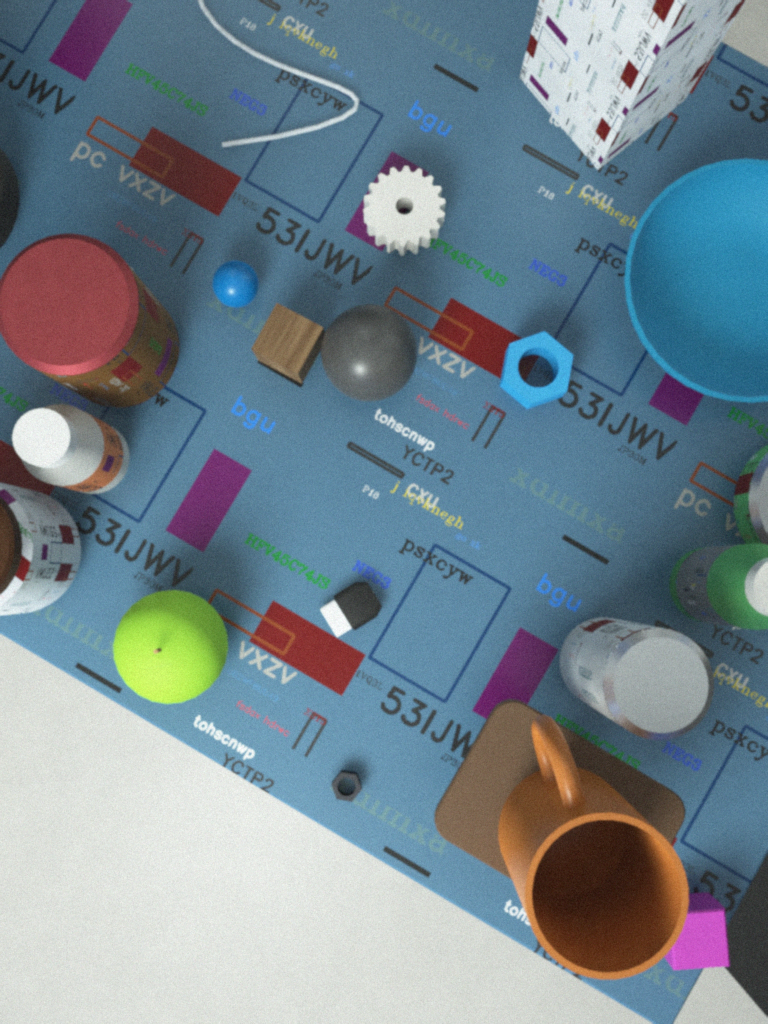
- camera to pixel (687,289) distance pls
Measure in mm. Digits only.
= 629
- What's the camera depth reading for the block at (289,343) in mm? Digits only.
= 601
- Need the farther of the can at (87,321) and the ball at (235,284) from the camera.
= ball
- Distance of the mug at (592,869) from camera < 380 mm? Yes or no?
= no
- What's the depth to pixel (77,566) in mm? Digits only.
= 616
- What's the range from the camera to pixel (119,735) in mm? Digits only.
= 1466
- Is pixel (377,310) out past 200 mm from the camera? Yes or no?
= yes
- In this picture, how far from the camera is pixel (215,200) in mm? Digits only.
= 638
